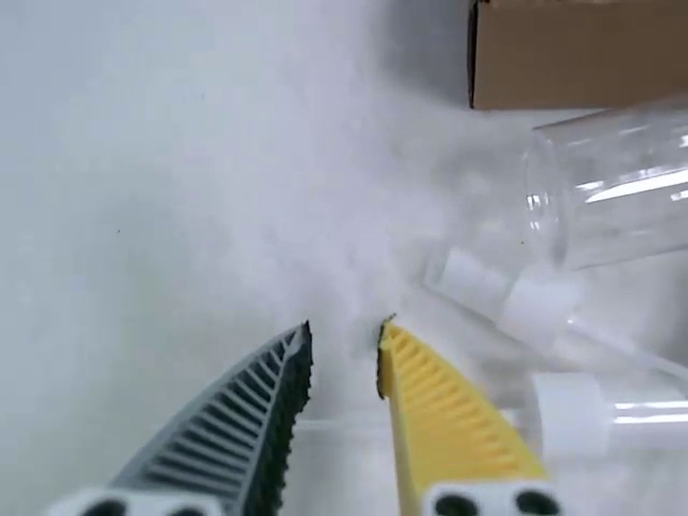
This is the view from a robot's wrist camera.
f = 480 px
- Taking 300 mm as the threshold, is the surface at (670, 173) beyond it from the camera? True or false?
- false
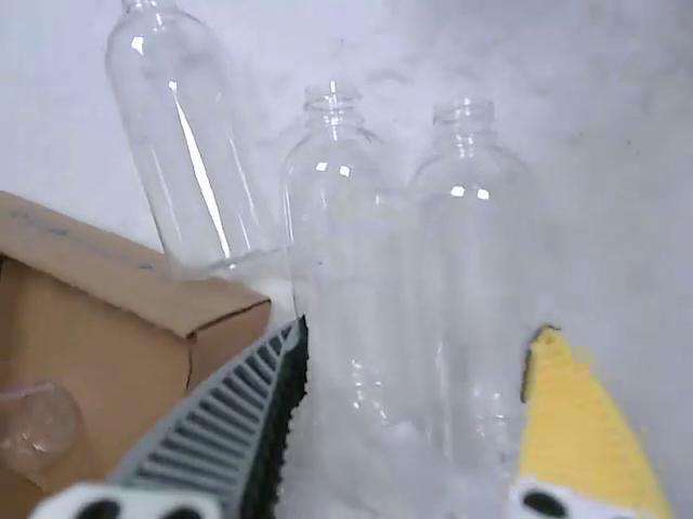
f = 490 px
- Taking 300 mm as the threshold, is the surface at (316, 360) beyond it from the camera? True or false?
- false
